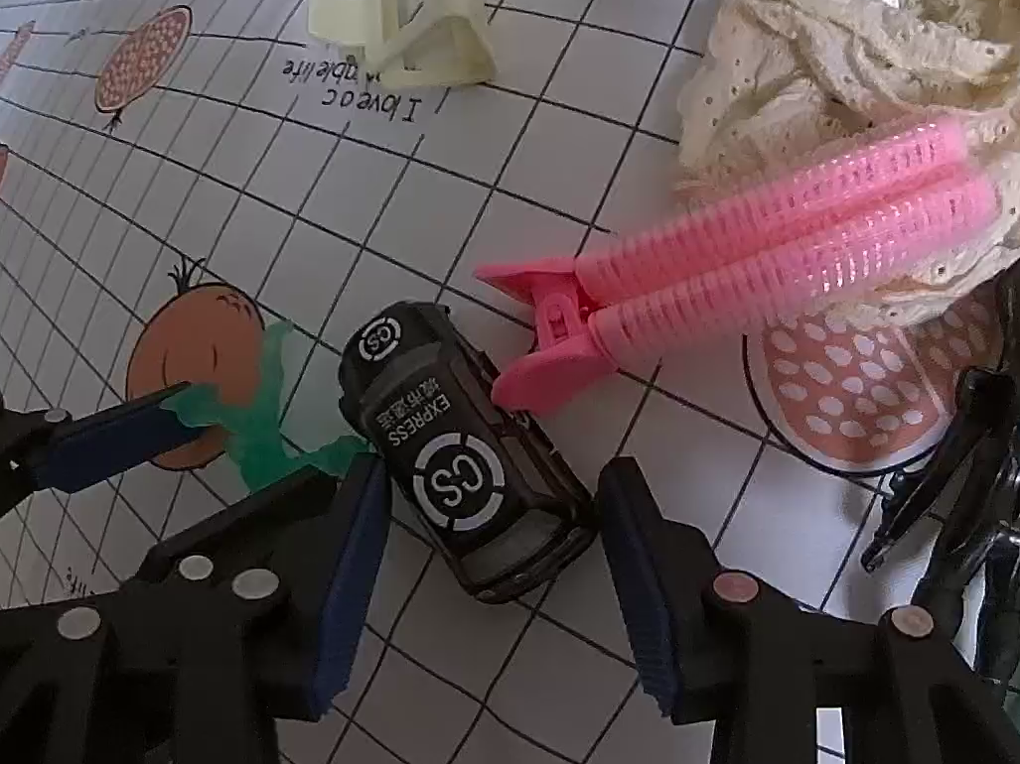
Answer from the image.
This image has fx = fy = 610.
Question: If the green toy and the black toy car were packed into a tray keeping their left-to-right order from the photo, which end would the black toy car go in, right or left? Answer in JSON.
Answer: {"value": "right"}

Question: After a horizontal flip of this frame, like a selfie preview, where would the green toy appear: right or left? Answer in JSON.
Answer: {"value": "right"}

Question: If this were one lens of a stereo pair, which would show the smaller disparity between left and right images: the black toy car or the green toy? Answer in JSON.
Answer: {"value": "the green toy"}

